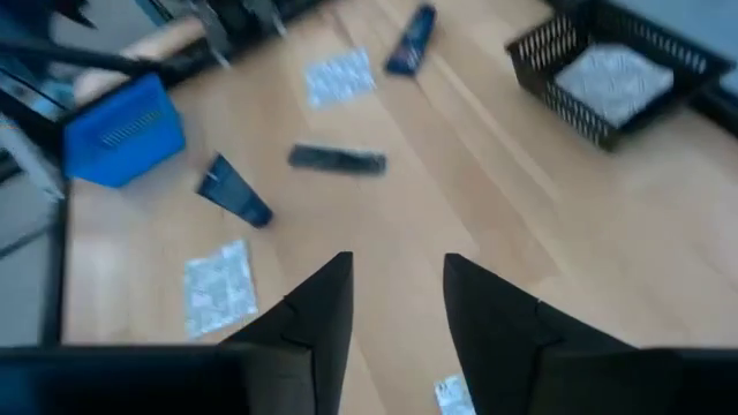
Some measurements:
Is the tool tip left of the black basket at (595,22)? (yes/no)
Yes.
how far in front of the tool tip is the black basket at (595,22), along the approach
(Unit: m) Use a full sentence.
The along-axis distance from the fingertips to the black basket at (595,22) works out to 0.340 m.
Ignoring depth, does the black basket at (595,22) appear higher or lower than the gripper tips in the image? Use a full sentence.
In the image, the black basket at (595,22) appears higher than the gripper tips.
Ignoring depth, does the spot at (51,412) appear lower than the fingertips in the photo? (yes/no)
Yes.
